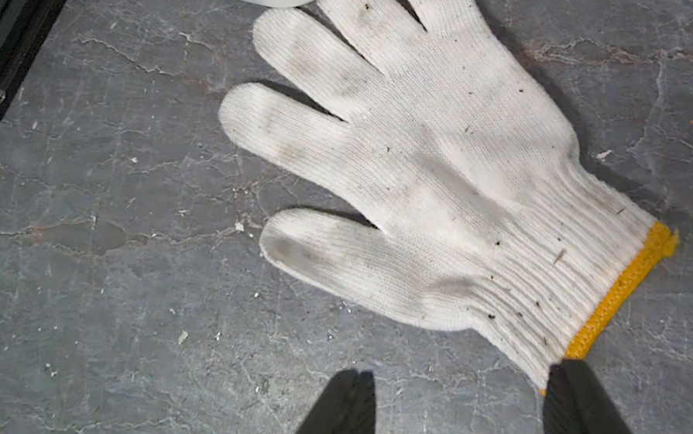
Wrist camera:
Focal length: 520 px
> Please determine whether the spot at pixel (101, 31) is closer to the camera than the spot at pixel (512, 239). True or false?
false
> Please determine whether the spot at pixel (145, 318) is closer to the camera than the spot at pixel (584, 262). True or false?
false
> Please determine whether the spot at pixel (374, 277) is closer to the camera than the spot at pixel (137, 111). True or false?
true
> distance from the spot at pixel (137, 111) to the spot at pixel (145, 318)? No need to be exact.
10 cm
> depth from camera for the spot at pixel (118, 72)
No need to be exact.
31 cm
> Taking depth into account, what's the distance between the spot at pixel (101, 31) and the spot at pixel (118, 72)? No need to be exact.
3 cm
